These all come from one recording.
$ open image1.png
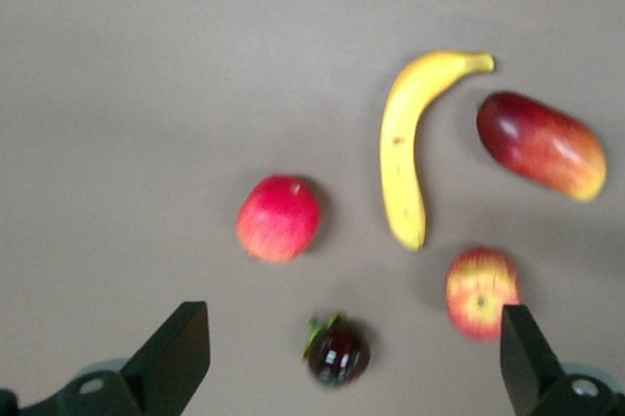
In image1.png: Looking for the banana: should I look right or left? right
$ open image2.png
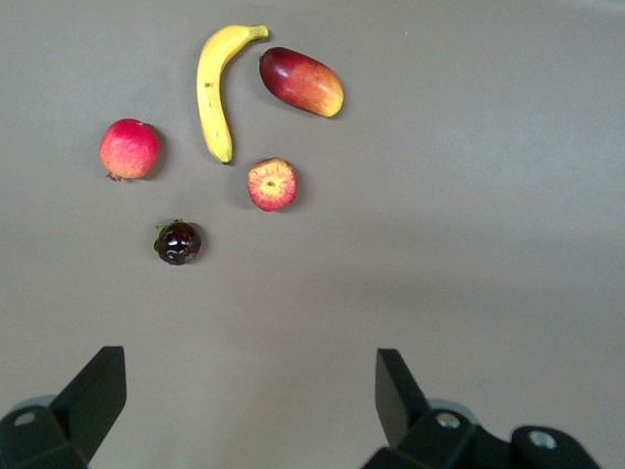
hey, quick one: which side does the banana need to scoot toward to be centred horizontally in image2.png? right
